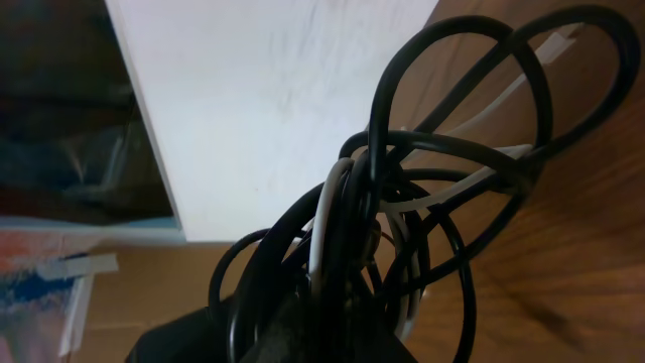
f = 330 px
1. Is the spot at pixel [230, 225] in excess of 610 mm from the lens?
Yes
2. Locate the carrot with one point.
The camera can't see the carrot from here.
